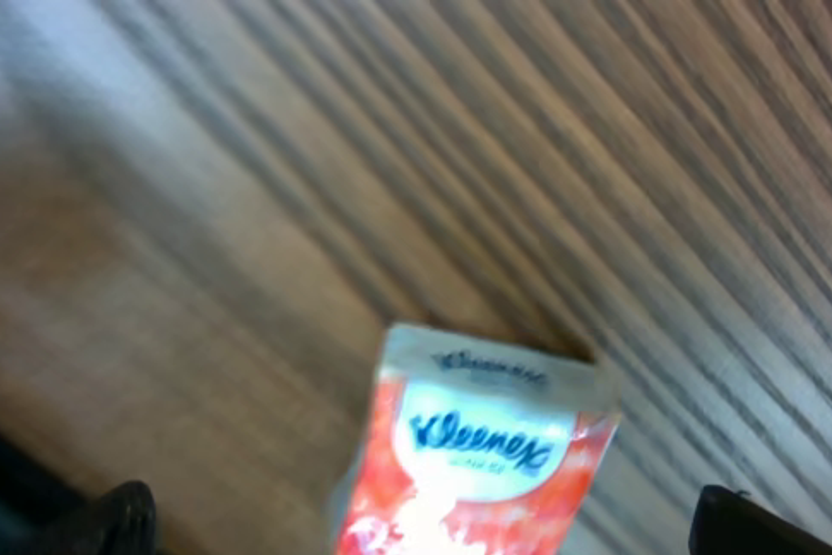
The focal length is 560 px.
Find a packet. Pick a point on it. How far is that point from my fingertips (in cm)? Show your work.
Where the fingertips would meet: pixel (423, 510), depth ≈ 9.5 cm
Packet: pixel (488, 435), depth ≈ 11.4 cm
Ahead = object depth − fingertip depth = 11.4 − 9.5 = 1.9 cm
Right of the fingertips ≈ 1.3 cm
Down from the fingertips ≈ -0.8 cm
Distance = √(ahead² + right² + down²) = √(1.9² + 1.3² + (-0.8)²) = 2.4 cm
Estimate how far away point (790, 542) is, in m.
0.071
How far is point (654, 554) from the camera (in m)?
0.159
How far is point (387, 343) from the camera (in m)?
0.127
